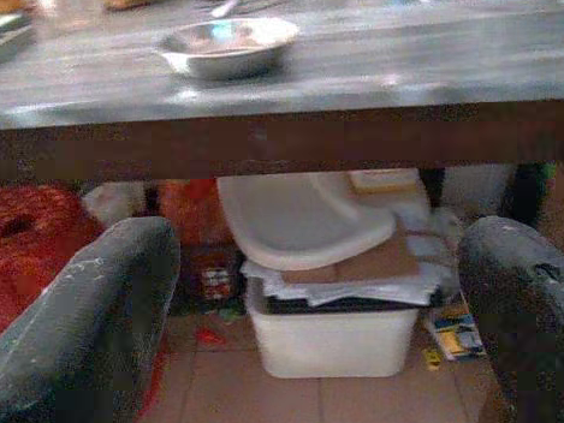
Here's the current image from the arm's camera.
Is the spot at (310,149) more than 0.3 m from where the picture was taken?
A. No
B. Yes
B
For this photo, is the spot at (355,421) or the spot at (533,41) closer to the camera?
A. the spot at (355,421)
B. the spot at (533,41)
B
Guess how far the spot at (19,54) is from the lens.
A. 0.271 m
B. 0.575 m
B
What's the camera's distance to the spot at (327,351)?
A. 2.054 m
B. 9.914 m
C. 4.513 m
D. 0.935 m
D
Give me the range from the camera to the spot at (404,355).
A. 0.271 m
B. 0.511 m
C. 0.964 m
C
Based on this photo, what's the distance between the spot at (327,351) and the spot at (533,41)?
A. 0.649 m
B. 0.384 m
A
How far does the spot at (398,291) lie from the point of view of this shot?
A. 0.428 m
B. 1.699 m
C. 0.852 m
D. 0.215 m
C
